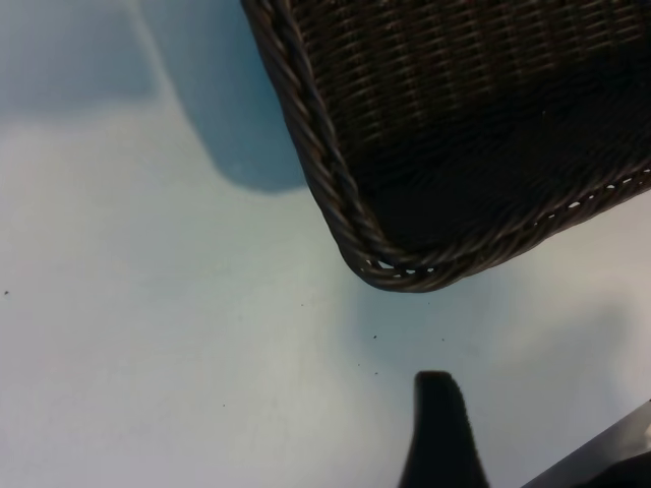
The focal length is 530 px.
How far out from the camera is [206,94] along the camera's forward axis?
12.91 inches

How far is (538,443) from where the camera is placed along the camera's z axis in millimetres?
494

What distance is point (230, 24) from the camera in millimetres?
324

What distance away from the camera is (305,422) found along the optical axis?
1.324 feet

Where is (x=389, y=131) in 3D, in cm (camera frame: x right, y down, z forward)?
(3.8, -6.5, 34.6)

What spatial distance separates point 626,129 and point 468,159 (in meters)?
0.095

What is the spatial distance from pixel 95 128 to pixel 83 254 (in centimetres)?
7.7

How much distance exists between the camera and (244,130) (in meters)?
0.340

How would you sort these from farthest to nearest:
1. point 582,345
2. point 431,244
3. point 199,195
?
1. point 582,345
2. point 199,195
3. point 431,244

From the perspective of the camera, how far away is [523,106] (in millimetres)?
368

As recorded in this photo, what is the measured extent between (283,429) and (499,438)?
0.678ft

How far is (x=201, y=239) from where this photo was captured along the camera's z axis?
347 mm

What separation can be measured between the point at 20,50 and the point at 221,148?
0.120m

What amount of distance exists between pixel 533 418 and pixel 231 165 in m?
0.359

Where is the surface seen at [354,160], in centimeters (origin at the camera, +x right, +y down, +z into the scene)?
(1.5, -4.6, 34.2)

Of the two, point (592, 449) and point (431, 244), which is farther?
point (592, 449)

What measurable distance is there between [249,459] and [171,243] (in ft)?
0.577

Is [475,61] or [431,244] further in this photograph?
[475,61]

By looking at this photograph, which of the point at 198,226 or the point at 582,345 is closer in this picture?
the point at 198,226

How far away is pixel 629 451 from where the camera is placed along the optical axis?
0.543 metres

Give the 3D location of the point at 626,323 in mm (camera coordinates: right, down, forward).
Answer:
(277, 88, 499)

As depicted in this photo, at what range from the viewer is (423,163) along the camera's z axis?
0.351m

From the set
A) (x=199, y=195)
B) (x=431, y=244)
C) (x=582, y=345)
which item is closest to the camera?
(x=431, y=244)
